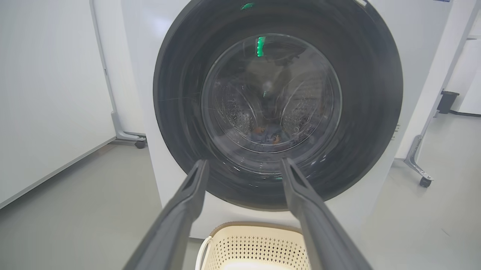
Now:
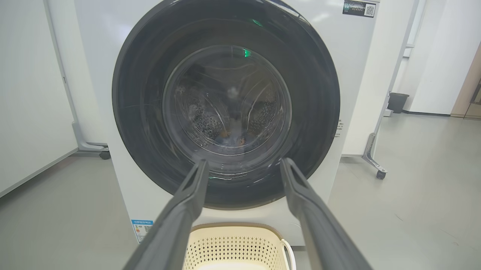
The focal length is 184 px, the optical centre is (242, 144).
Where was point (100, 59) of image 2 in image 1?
[142, 50]
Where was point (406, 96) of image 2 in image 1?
[456, 95]
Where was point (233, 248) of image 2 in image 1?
[262, 249]
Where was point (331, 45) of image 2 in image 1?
[394, 33]
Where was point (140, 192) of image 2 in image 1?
[174, 184]
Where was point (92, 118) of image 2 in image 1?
[129, 109]
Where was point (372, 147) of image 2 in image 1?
[417, 151]
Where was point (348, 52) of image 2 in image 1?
[413, 42]
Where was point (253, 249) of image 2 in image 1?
[283, 252]
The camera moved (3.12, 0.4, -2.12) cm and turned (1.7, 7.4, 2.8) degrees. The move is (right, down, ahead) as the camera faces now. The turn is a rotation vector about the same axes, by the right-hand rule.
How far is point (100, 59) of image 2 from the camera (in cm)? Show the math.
Match in image 1: (142, 50)
Lens distortion: too large to triangulate
Estimated depth: about 33.2 cm
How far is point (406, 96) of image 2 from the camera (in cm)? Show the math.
Match in image 1: (456, 95)
Lens distortion: too large to triangulate
Estimated depth: about 234.0 cm
